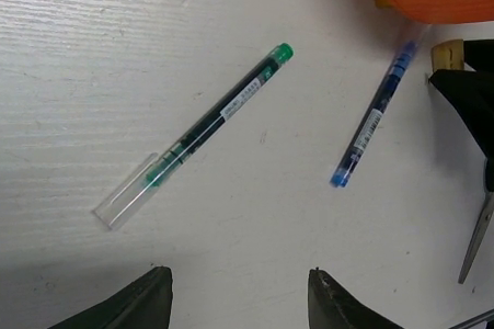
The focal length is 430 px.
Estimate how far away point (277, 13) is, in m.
0.241
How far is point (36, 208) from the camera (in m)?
0.200
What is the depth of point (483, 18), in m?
0.239
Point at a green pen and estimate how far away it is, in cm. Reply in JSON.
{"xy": [207, 127], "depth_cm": 23.0}
